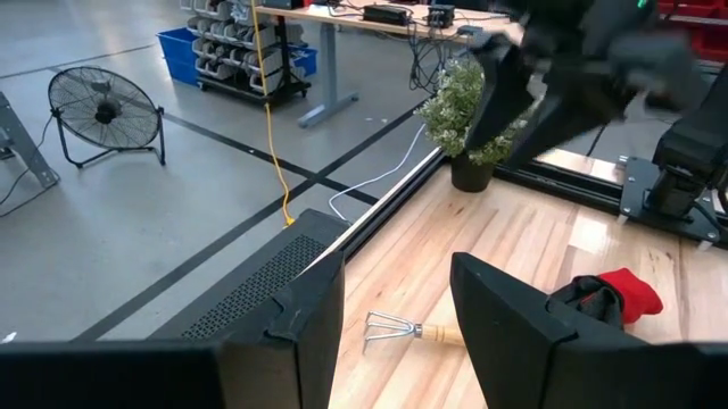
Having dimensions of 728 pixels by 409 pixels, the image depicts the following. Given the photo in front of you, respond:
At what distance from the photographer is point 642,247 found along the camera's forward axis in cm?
53.8

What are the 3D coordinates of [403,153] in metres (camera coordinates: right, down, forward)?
(0.242, -0.361, 2.469)

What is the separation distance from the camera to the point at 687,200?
53.5 cm

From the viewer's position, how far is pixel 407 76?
367.5 centimetres

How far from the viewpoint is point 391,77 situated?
3.645 metres

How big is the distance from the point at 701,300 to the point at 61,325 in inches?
73.67

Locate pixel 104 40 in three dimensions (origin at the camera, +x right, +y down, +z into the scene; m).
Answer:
(-2.874, -1.834, 3.981)

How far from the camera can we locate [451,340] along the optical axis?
1.307ft

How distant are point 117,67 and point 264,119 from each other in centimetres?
203.3

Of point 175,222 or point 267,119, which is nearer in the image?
point 175,222

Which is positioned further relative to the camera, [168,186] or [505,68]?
[168,186]

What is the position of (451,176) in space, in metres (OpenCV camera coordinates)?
(0.156, -0.058, 0.687)

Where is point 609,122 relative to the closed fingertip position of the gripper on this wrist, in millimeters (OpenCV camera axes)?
(156, -78, 141)

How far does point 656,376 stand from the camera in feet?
0.128

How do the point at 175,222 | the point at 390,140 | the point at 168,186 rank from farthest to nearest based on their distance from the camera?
the point at 390,140 > the point at 168,186 > the point at 175,222

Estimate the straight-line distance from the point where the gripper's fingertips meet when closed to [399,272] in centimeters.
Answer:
39.5

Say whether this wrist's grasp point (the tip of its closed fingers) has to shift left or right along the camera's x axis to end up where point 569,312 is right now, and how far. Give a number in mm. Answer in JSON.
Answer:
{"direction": "right", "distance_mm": 27}

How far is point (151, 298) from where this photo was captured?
4.938 feet

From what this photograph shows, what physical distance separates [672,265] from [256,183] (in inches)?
79.06

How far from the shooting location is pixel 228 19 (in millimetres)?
2732

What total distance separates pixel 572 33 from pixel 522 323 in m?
0.254

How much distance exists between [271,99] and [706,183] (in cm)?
285.3

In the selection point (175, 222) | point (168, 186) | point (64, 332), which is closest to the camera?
point (64, 332)

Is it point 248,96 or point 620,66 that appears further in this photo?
point 248,96

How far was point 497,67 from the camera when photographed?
11.46 inches

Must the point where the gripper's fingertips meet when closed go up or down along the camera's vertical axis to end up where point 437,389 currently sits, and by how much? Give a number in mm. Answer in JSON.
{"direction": "down", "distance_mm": 164}

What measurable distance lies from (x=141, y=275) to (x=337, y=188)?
1.070 metres
